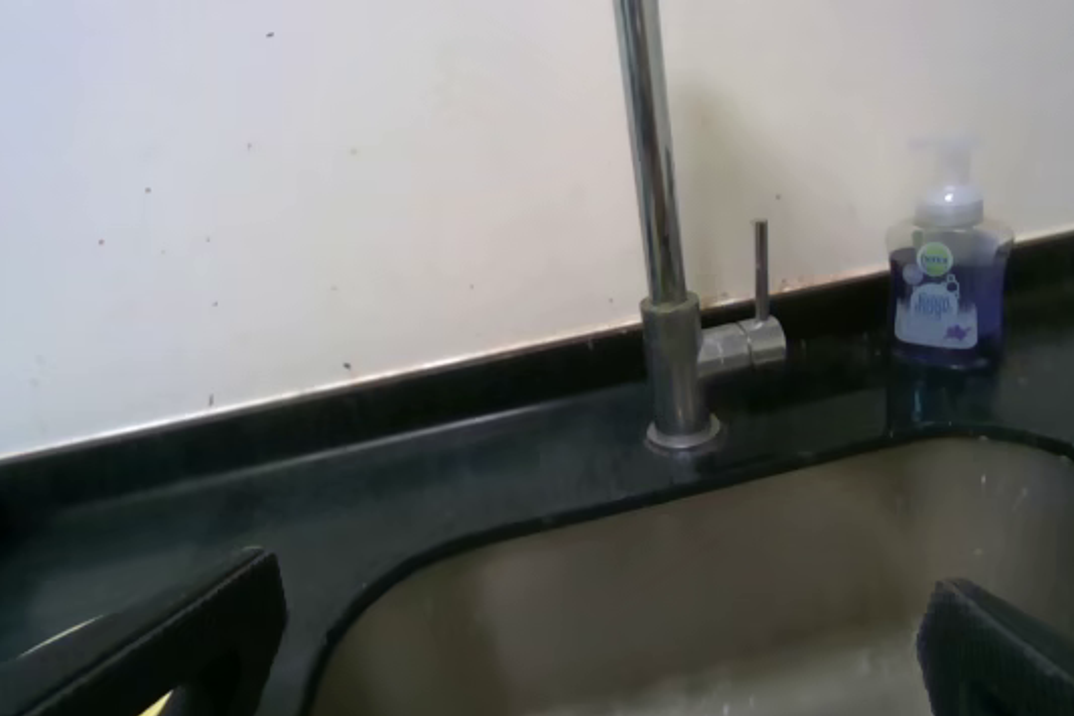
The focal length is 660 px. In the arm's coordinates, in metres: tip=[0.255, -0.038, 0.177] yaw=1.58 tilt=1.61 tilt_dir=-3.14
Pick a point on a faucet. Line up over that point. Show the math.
Faucet: at (692, 353)
Spot straight below the gripper: below the image
Error right in the image ≈ 0.031 m
Error up in the image ≈ 0.313 m
Image right, in the arm's axes = (cos(yaw), sin(yaw)) = (cos(1.58), sin(1.58)) = (-0.009, 1.000)
Image up, in the arm's axes = (-sin(yaw), cos(yaw)) = (-1.000, -0.009)
Move = error right × image right + error up × image up = 0.031 × (-0.009, 1.000) + 0.313 × (-1.000, -0.009) = (-0.313, 0.028) m
Target = tip + move = (0.255, -0.038) + (-0.313, 0.028) = (-0.058, -0.010) m
Distance to move = √((-0.313)² + 0.028²) = 0.314 m
Lined up already (within 0.02 m)? 0.314 ≥ 0.02, so no
